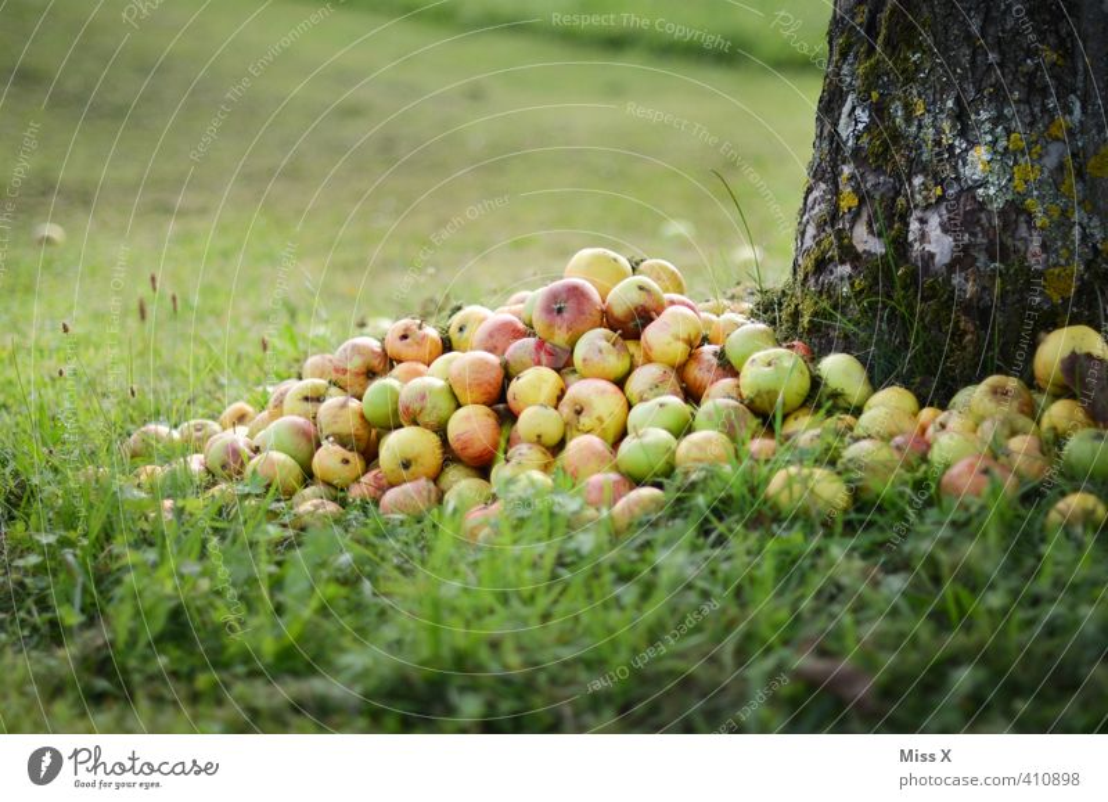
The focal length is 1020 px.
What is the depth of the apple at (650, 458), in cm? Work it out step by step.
Edges: (616, 455), (674, 455)
Actual span ~ 17.7 cm
Span in pixels = 674 - 616 = 58 px
Depth = focal length * actual span / span in pixels = 1020 * 17.7 / 58 = 311.3 cm
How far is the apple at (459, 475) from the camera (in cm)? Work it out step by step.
Edges: (437, 485), (475, 470)
Actual span ~ 13.7 cm
Span in pixels = sqrt((475 - 437)**2 + (485 - 470)**2) = 41 px
Depth = focal length * actual span / span in pixels = 1020 * 13.7 / 41 = 340.8 cm
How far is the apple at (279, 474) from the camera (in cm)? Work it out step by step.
Edges: (250, 461), (303, 485)
Actual span ~ 19.5 cm
Span in pixels = sqrt((303 - 250)**2 + (485 - 461)**2) = 58 px
Depth = focal length * actual span / span in pixels = 1020 * 19.5 / 58 = 342.9 cm
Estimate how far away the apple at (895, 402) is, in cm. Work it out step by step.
Edges: (864, 404), (919, 409)
Actual span ~ 17.3 cm
Span in pixels = sqrt((919 - 864)**2 + (409 - 404)**2) = 55 px
Depth = focal length * actual span / span in pixels = 1020 * 17.3 / 55 = 320.8 cm
